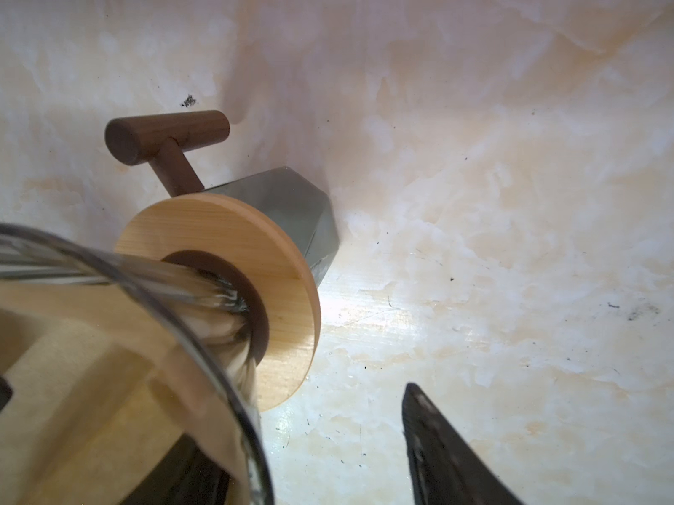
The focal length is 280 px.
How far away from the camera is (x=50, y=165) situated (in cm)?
23.7

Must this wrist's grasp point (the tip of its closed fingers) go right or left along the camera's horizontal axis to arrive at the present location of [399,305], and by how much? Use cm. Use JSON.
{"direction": "right", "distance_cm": 5.5}

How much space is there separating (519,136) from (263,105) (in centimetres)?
16.5

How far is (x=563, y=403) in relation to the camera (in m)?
0.23

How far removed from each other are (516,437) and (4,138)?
0.51m

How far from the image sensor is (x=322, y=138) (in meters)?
0.19

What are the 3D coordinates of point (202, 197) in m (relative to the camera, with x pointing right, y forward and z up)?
(-0.054, 0.108, 0.021)

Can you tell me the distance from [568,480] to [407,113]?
0.30 metres

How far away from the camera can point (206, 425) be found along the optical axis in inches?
2.39

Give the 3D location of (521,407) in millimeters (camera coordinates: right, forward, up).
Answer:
(141, 234, -112)

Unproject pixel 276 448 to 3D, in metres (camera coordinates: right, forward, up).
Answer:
(-0.064, 0.300, -0.191)

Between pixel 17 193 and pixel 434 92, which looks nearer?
pixel 434 92

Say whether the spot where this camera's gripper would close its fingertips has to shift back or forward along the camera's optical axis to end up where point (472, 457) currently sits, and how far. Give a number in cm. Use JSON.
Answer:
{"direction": "back", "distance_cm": 2.9}

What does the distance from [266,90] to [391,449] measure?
30.3 centimetres

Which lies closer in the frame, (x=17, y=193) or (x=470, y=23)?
(x=470, y=23)

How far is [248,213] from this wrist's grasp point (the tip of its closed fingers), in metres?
0.07

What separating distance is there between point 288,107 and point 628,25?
0.19 meters

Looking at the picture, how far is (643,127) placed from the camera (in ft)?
0.54

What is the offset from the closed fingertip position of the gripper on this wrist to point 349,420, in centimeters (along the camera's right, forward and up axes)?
(1.8, 17.4, -9.8)

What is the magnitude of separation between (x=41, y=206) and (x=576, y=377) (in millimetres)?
475

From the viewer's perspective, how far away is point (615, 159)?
0.564 ft

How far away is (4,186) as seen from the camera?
25.4 cm

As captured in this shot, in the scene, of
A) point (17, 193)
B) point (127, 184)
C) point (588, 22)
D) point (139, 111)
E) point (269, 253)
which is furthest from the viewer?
point (17, 193)

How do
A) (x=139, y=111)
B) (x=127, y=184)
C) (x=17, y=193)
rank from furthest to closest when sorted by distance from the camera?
(x=17, y=193), (x=127, y=184), (x=139, y=111)

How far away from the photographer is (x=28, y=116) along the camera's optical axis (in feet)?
0.74

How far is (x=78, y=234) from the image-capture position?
0.26 m
